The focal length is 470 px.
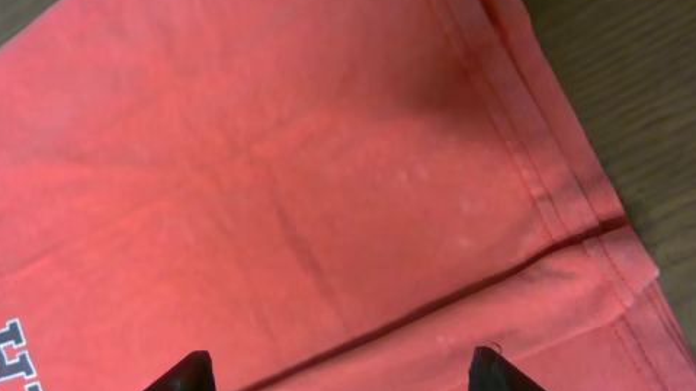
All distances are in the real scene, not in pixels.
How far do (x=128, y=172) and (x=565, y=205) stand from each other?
0.751 feet

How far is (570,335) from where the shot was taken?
7.93 inches

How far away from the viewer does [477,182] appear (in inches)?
8.43

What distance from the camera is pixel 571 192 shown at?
0.20 m

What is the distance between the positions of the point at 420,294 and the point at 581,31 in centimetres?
13.4

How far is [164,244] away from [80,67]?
0.393ft

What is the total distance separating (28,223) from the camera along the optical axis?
0.29m

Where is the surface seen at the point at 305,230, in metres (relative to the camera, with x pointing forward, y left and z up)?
(0.237, 0.021, -0.018)

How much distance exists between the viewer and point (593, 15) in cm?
20.3

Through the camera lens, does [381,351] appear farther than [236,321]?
No

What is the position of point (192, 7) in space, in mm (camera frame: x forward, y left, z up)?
(258, 85, 102)

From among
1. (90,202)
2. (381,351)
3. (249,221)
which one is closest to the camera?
(381,351)

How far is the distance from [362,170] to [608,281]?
11.7 cm

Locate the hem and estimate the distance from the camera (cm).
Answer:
(561,189), 20.4 cm

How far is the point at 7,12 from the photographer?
29.5 cm

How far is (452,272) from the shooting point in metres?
0.22

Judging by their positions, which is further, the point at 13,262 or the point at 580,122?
the point at 13,262

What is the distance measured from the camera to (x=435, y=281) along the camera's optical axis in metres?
0.22
